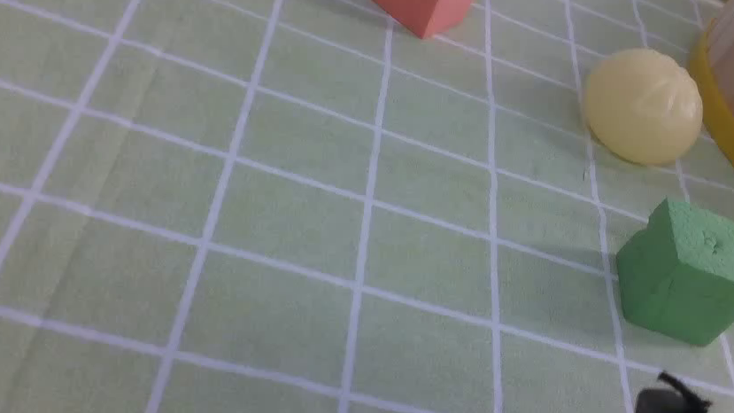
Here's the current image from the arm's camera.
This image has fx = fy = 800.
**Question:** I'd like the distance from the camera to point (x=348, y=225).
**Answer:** 264mm

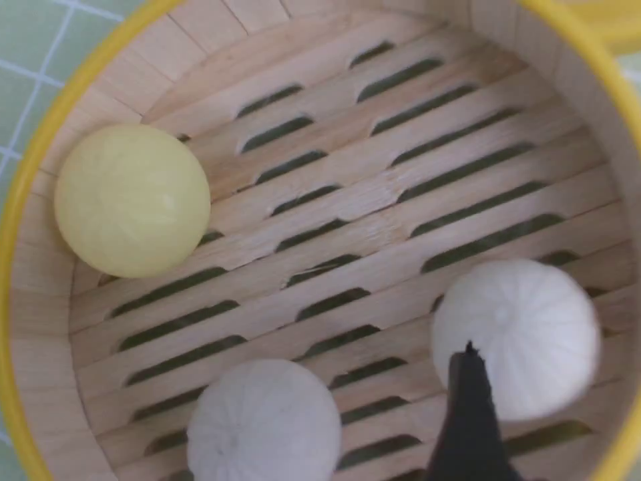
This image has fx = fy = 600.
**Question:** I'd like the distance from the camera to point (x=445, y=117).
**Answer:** 214mm

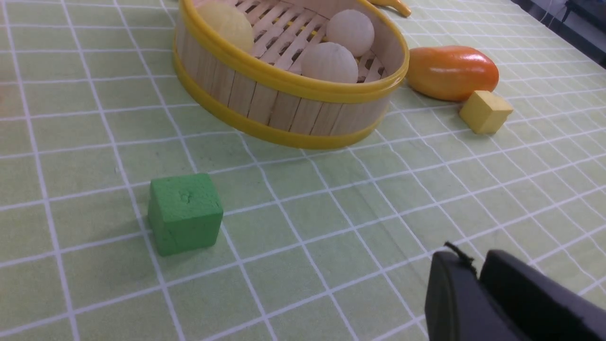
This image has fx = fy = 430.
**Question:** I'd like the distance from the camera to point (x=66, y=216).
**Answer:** 257mm

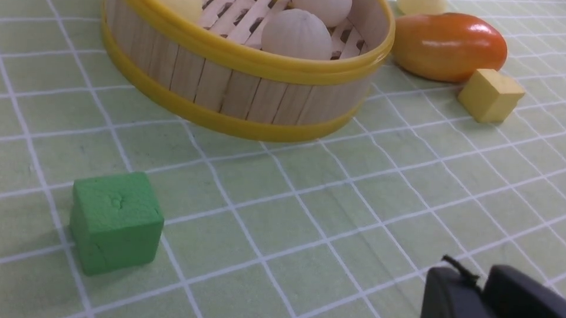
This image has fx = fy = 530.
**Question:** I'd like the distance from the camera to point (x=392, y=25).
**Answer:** 430mm

